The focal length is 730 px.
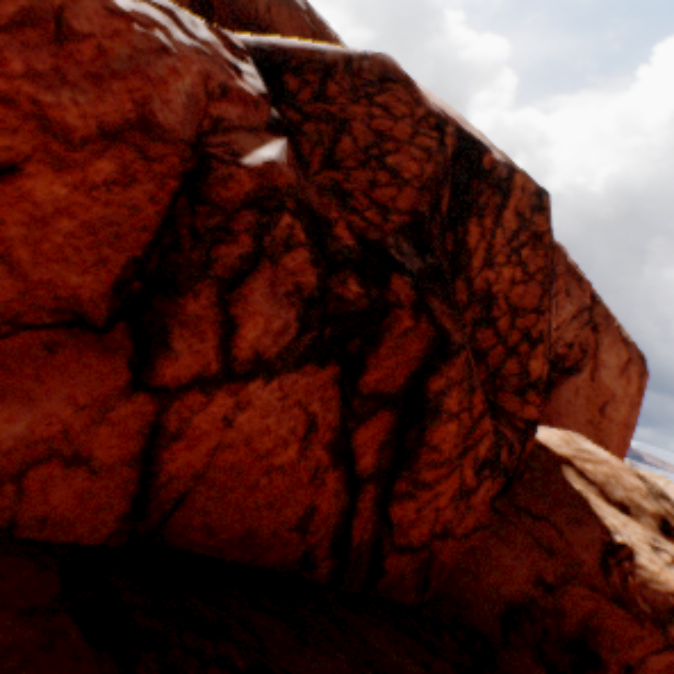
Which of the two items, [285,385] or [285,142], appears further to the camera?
[285,142]

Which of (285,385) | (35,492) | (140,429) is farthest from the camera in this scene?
(285,385)

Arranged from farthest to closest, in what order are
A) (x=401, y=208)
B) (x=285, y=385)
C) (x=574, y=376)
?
(x=574, y=376)
(x=401, y=208)
(x=285, y=385)

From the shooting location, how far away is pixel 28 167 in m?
7.16

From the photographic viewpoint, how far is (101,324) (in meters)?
7.78

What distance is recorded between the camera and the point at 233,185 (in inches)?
334

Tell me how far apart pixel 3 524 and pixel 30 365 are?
1533 mm

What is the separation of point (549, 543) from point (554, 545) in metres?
0.09

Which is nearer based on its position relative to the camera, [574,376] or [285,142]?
[285,142]

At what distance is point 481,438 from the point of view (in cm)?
1190

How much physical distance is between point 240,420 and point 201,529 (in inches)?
54.0

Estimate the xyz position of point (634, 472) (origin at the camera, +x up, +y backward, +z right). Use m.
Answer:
(-3.20, -19.26, 7.26)

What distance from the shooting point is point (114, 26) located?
297 inches

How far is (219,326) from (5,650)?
381 cm

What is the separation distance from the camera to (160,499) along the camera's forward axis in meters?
8.20

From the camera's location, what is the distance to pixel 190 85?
8.56 m

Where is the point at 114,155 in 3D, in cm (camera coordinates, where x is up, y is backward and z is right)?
(200, -763, -244)

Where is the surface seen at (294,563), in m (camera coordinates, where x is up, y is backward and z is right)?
(-2.91, -10.01, -0.60)

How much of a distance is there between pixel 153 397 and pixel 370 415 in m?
3.36

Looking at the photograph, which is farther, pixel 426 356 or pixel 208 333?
pixel 426 356

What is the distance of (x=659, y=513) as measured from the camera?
18240mm

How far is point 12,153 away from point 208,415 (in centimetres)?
354

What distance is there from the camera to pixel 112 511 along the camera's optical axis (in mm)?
7779
